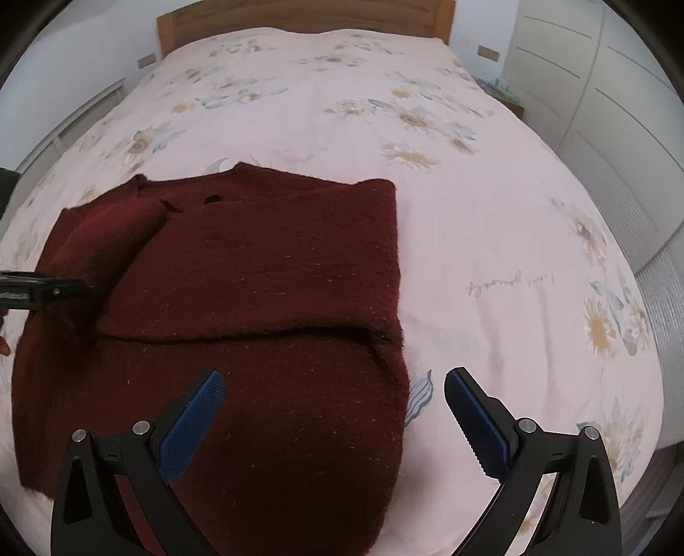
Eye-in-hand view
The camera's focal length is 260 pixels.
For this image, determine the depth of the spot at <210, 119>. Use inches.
I'd say 15.8 inches.
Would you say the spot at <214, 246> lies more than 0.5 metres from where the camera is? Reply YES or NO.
NO.
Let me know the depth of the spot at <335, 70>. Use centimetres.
The depth is 60.4 centimetres.
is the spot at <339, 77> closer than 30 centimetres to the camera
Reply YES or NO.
NO.
